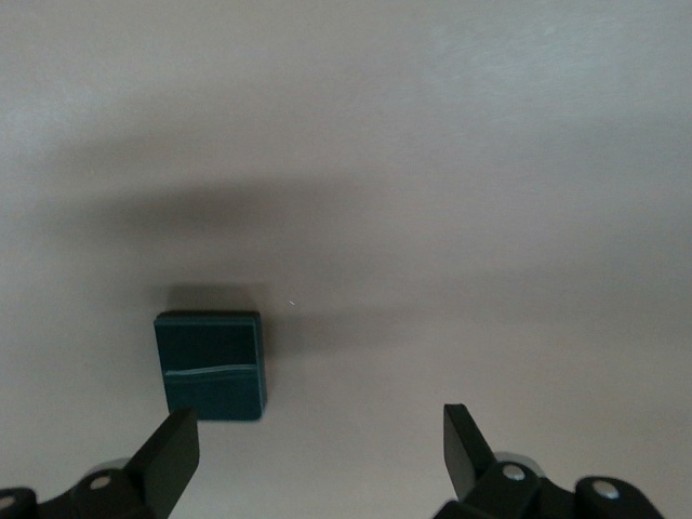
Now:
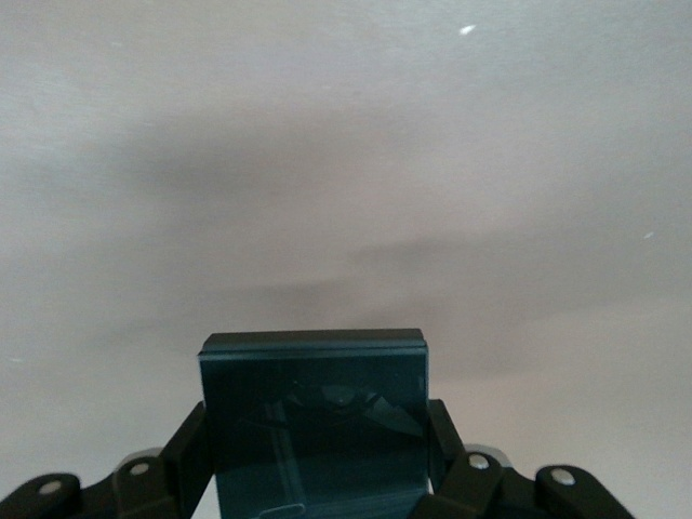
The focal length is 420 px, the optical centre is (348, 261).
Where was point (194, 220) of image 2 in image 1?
[474, 205]
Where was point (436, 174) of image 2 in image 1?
[659, 191]
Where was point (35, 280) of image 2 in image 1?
[339, 238]
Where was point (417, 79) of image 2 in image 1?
[662, 122]
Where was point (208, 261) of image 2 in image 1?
[474, 238]
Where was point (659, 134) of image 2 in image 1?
out of view
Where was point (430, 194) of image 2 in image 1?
[652, 205]
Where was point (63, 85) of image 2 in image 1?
[415, 99]
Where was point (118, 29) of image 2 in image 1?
[466, 67]
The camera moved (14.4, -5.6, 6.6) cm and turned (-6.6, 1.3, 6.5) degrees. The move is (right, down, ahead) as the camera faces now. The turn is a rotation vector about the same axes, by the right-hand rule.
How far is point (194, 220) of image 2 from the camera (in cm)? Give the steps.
Match in image 1: (474, 205)
Lens distortion: small
With the camera's turn undone = (474, 205) rotated by (6.6, -1.3, -6.5) degrees = (457, 142)
Parallax in x = 457 - 194 = 263 px
Pixels from centre = 457 - 348 = 109 px
Depth = (focal length · move right - pixels from centre · move ahead) / parallax = (420 · 14.4 - 109 · 6.6) / 263 = (6048 - 719.4) / 263 = 5328.6 / 263 = 20.3 cm
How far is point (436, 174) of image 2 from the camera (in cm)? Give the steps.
Match in image 1: (659, 191)
Lens distortion: small
With the camera's turn undone = (659, 191) rotated by (6.6, -1.3, -6.5) degrees = (641, 107)
Parallax in x = 641 - 436 = 205 px
Pixels from centre = 641 - 348 = 293 px
Depth = (focal length · move right - pixels from centre · move ahead) / parallax = (420 · 14.4 - 293 · 6.6) / 205 = (6048 - 1933.8) / 205 = 4114.2 / 205 = 20.1 cm
